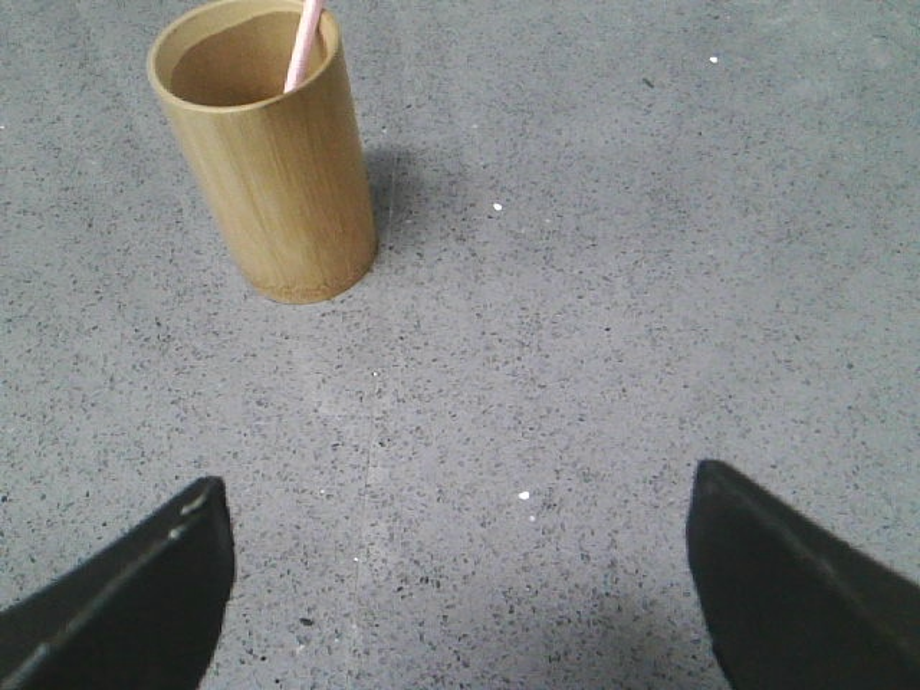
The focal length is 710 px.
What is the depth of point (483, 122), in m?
0.467
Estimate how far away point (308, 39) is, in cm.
31.0
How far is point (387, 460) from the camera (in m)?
0.331
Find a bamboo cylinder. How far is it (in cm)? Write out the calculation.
Position in the image: (276, 161)
Edge pixels: (190, 165), (358, 133)
Size in pixels = sqrt((358 - 190)^2 + (165 - 133)^2) = 171 px
Actual size ≈ 7.5 cm
Depth = focal length * actual size / size in pixels = 710 * 7.5 / 171 = 31.1 cm
